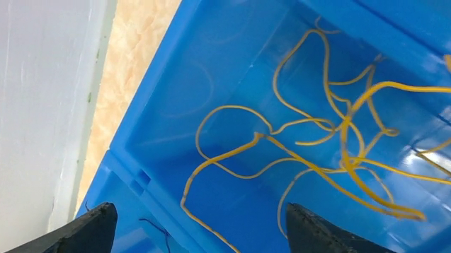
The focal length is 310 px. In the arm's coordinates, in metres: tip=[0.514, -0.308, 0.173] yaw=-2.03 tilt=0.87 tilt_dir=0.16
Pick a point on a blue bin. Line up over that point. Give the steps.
Blue bin: pixel (231, 38)
Going straight down, the gripper lands at: (293, 165)
Offset right in the image: about -0.026 m
Offset up in the image: about 0.095 m
Image right, in the arm's axes = (cos(yaw), sin(yaw)) = (cos(-2.03), sin(-2.03)) = (-0.443, -0.896)
Image up, in the arm's axes = (-sin(yaw), cos(yaw)) = (0.896, -0.443)
Move = offset right * image right + offset up * image up = -0.026 * (-0.443, -0.896) + 0.095 * (0.896, -0.443) = (0.097, -0.019) m
New position = tip + move = (0.514, -0.308) + (0.097, -0.019) = (0.611, -0.327) m
Distance to move = sqrt(0.097^2 + (-0.019)^2) = 0.099 m
Lined up before the move (within 0.02 m)? 0.099 >= 0.02, so no
